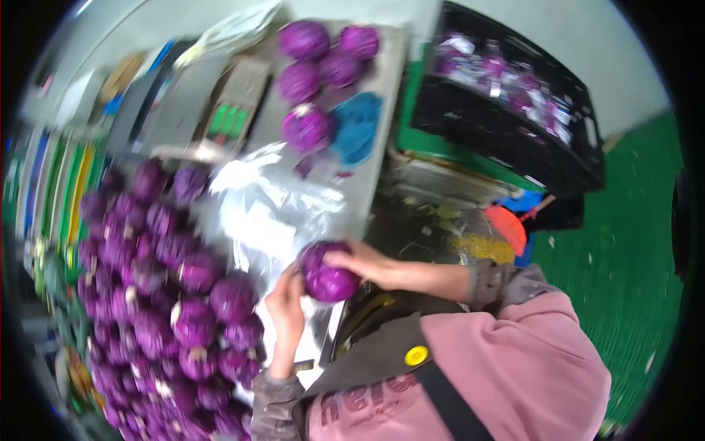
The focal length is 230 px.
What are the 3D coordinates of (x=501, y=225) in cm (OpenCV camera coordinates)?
(92.8, -0.2, 111.0)

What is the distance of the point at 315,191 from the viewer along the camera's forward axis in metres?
0.513

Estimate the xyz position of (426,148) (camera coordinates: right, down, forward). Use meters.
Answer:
(0.265, -0.254, 0.674)

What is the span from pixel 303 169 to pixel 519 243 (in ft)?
4.346

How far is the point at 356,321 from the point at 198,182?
0.516 m

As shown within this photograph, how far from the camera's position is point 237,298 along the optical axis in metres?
0.403

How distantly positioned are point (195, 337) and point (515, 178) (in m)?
1.036

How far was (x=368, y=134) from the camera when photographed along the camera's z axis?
49.0 cm

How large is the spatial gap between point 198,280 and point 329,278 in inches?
12.51

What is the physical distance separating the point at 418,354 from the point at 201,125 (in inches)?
25.35

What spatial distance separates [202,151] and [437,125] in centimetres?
60.7

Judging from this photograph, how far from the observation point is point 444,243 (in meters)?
1.185

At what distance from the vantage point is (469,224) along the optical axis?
1.230 metres

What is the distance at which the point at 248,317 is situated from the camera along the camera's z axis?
435 millimetres

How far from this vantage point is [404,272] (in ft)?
1.034

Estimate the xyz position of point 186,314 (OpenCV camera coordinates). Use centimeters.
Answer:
(-31.9, 17.7, 34.2)

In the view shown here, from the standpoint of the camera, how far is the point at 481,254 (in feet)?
3.897

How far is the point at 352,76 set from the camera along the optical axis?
458 millimetres
